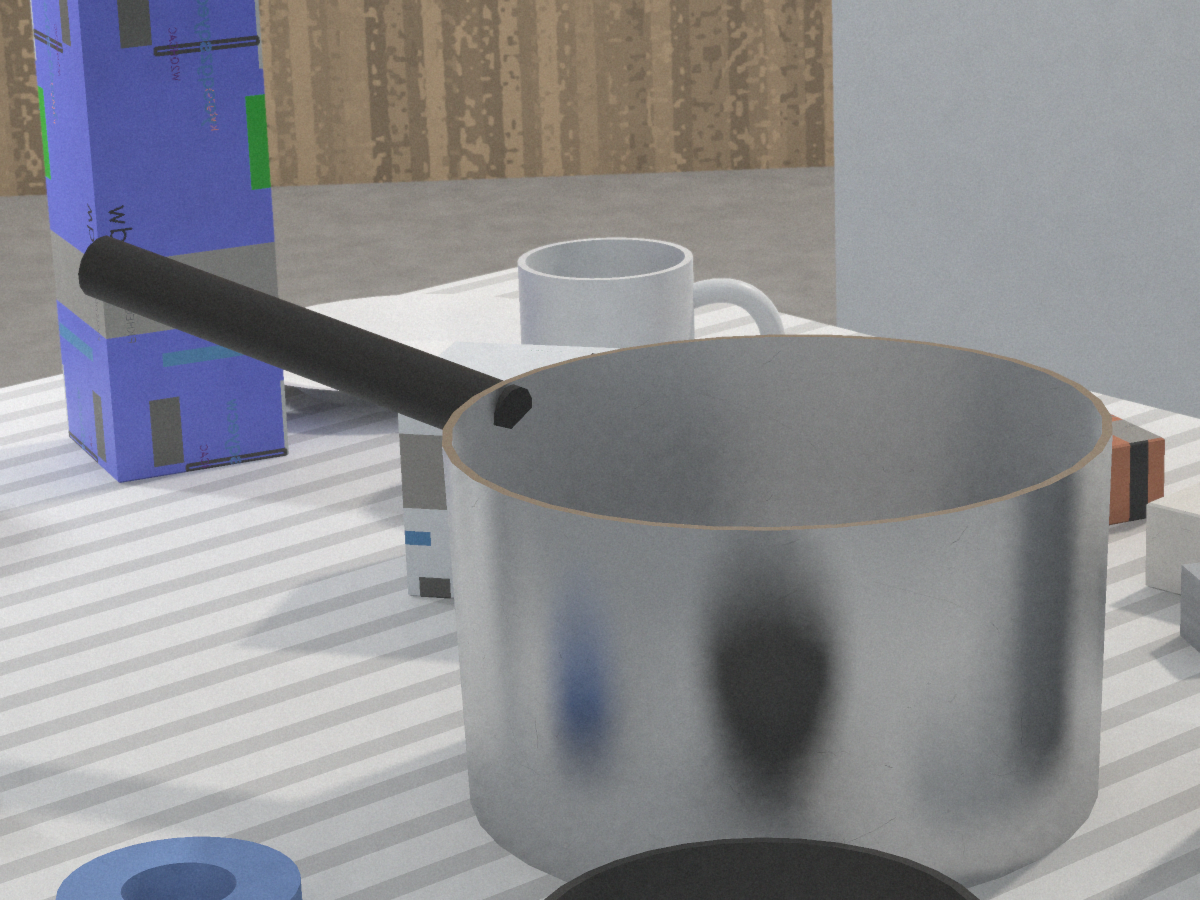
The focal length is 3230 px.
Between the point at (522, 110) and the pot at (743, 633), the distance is 380.9 centimeters.
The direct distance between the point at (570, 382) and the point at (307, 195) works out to 361.7 centimeters.
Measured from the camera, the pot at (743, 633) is 88.2 centimeters away.
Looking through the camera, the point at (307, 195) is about 461.6 centimeters away.
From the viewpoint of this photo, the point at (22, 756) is 103.8 centimeters away.
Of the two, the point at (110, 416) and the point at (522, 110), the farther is the point at (522, 110).
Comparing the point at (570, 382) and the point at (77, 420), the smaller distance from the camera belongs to the point at (570, 382).
